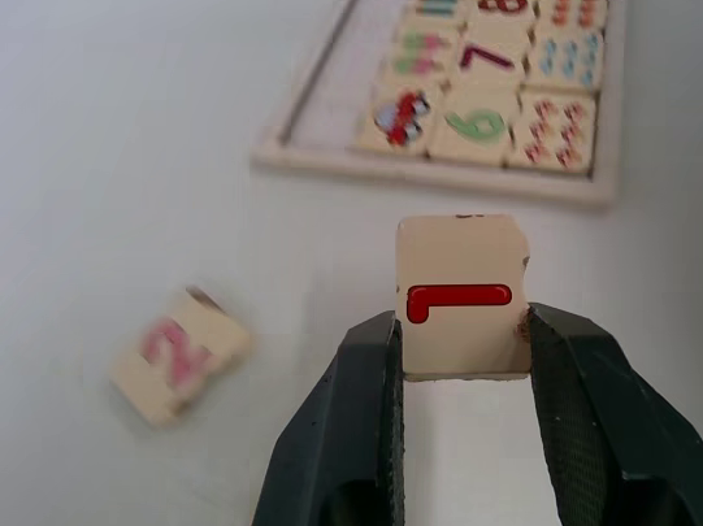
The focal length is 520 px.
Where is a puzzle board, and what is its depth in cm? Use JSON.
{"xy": [441, 174], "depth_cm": 17.3}
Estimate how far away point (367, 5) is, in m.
0.231
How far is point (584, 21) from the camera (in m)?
0.206
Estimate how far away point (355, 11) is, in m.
0.231
